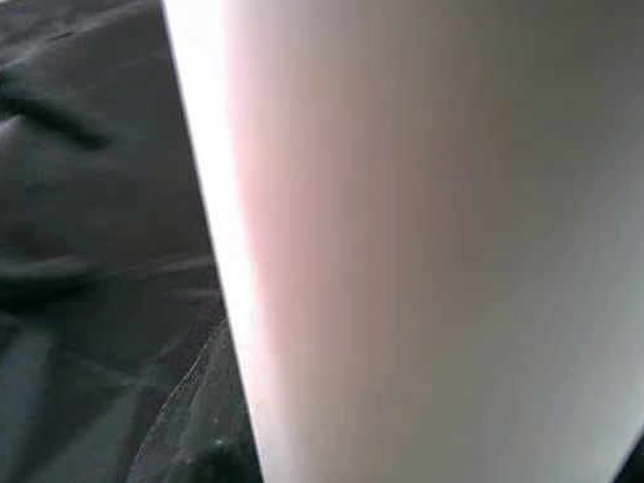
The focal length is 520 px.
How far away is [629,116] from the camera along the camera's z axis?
4.3 cm

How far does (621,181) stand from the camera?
4.6cm

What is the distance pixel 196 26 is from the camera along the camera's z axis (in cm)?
5.3

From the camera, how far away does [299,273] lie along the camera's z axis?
5.7 centimetres

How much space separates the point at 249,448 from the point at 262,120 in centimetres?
3.9

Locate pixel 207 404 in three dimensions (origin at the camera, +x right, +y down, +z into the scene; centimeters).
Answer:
(-1.4, 2.0, 6.6)

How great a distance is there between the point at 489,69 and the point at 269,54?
2.0 centimetres

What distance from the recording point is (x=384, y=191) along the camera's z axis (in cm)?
4.9

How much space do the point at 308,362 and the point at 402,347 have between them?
12 mm

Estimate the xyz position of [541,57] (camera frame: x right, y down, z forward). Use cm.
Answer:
(1.8, -1.5, 4.1)

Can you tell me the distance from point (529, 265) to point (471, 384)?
0.016 metres

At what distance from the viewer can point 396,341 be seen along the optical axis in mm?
55

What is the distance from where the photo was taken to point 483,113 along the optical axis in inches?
1.71

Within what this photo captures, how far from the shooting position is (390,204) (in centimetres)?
4.9

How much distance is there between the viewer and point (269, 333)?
6.3cm

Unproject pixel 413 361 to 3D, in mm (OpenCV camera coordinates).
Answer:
(10, 13, 56)
